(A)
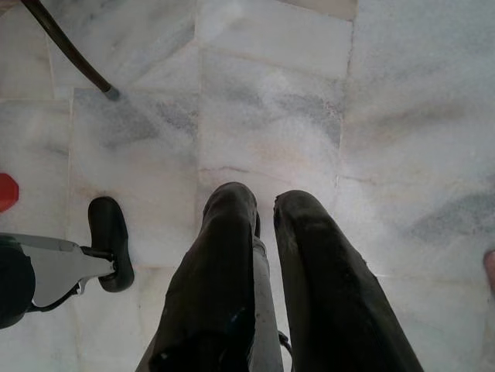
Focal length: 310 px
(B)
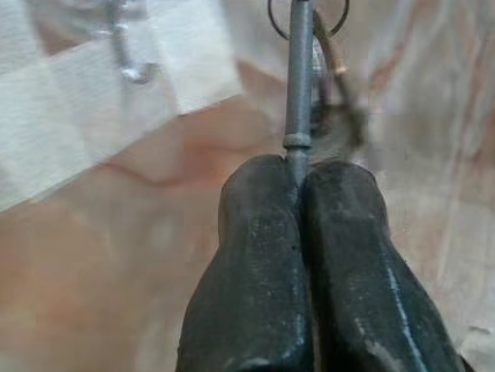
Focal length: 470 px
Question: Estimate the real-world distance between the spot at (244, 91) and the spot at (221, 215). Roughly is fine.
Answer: ~111 mm

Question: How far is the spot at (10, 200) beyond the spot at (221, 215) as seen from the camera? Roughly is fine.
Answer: ~42 mm

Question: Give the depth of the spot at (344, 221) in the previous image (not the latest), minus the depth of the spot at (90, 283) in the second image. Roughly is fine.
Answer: 481 mm

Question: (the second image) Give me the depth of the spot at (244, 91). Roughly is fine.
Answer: ~187 mm

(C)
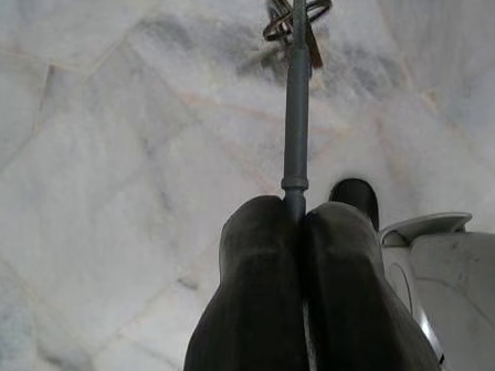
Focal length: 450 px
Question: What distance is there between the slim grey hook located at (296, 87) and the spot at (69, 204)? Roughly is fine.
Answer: ~693 mm

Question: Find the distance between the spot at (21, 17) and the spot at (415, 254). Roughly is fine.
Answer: ~734 mm

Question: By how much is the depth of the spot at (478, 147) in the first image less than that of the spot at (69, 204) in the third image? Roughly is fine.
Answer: 119 mm

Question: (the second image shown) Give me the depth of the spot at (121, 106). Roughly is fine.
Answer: ~145 mm

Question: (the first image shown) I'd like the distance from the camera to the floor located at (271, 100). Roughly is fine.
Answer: ~625 mm

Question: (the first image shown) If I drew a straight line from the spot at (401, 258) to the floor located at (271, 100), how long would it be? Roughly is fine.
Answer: ~416 mm

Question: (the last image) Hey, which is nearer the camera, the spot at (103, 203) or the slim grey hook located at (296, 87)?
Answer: the slim grey hook located at (296, 87)

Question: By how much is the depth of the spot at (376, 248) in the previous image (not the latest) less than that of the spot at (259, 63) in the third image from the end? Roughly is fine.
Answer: 553 mm

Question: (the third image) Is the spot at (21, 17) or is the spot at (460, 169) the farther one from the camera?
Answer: the spot at (21, 17)

